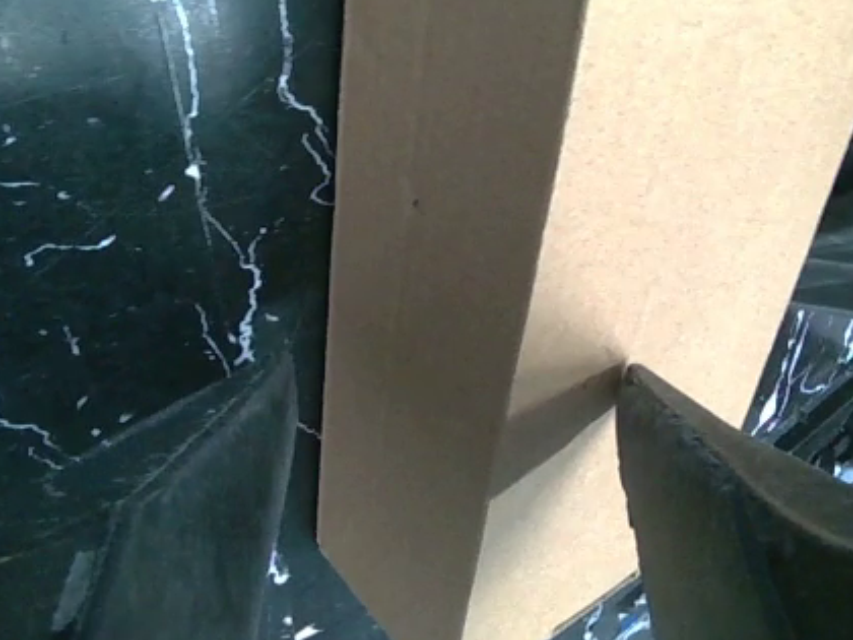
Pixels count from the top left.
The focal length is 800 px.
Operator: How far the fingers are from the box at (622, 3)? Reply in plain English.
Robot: Straight-line range from the fingertips to the box: 78 millimetres.
